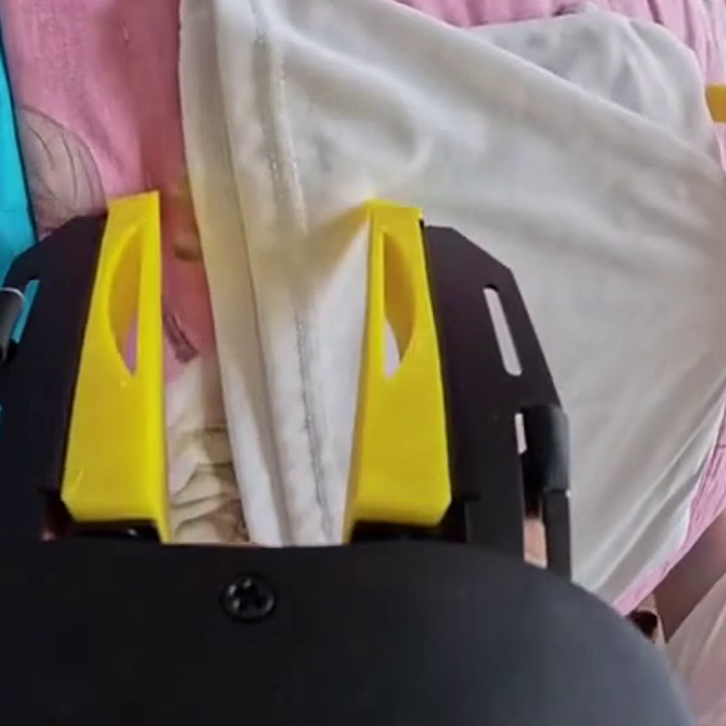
Operator: How far does pixel <166, 124> lie from the point of view of this shot? Tell me briefly.
Robot: Roughly 16.9 centimetres.
Operator: Pixel <31, 50> is how far from the camera? Tell me briefly.
Robot: Estimated at 13.5 centimetres.
Operator: So how far away from us is pixel <68, 102> in this picture? Tell me briefly.
Robot: Looks like 14.8 centimetres.
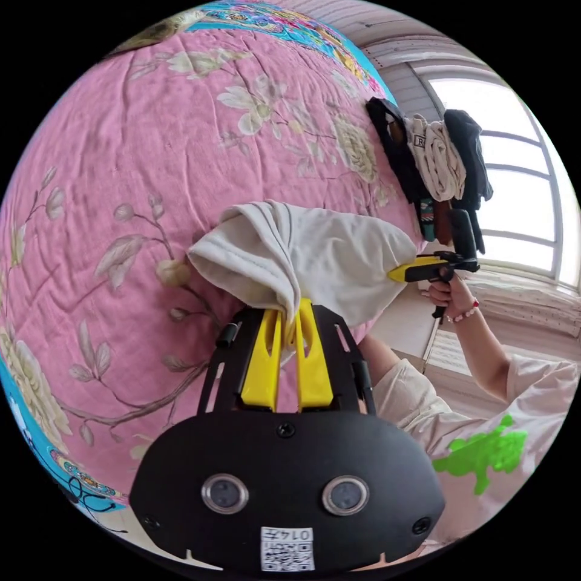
Operator: How far does pixel <398, 376> lie from the point of view of this shot? Tell me briefly.
Robot: Roughly 45.0 centimetres.
Operator: Pixel <210, 338> is how far from the camera? Tell me briefly.
Robot: Estimated at 18.9 centimetres.
Operator: So how far away from us is pixel <149, 234> in this picture? Tell me briefly.
Robot: Looks like 13.0 centimetres.
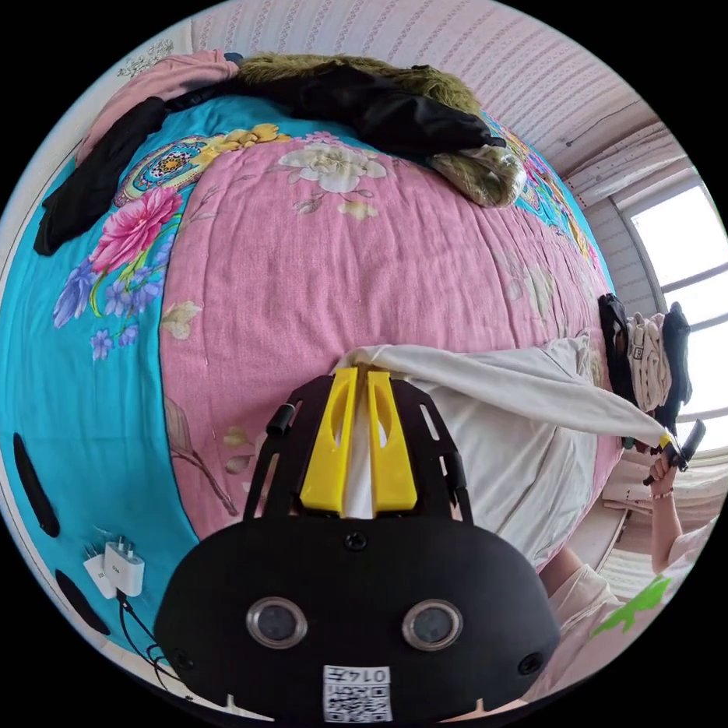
Operator: How far does pixel <224, 501> lie from the point of view of this shot? Tell me briefly.
Robot: Roughly 14.7 centimetres.
Operator: Pixel <294, 379> is how far from the camera? Tell me briefly.
Robot: Estimated at 18.2 centimetres.
Operator: So how far away from us is pixel <393, 240> in this picture? Tell me briefly.
Robot: Looks like 23.4 centimetres.
